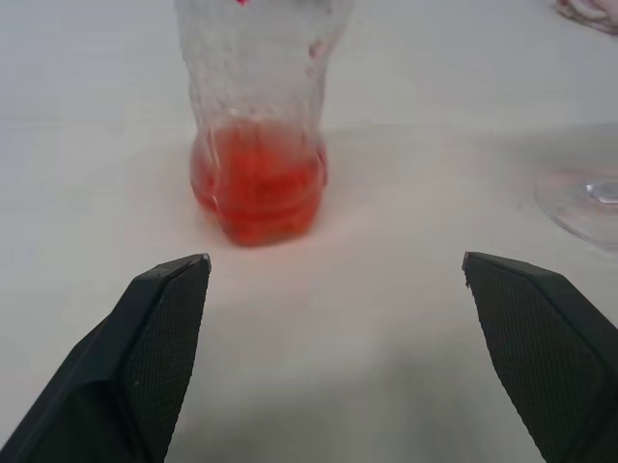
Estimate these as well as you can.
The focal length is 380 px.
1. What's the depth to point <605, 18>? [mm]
Around 430 mm
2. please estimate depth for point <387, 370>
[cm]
Around 12.3 cm
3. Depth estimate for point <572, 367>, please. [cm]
Around 6.5 cm
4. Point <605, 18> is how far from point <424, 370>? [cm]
Around 52.4 cm
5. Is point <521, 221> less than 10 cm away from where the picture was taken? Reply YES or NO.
NO
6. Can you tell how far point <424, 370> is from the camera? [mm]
Around 117 mm
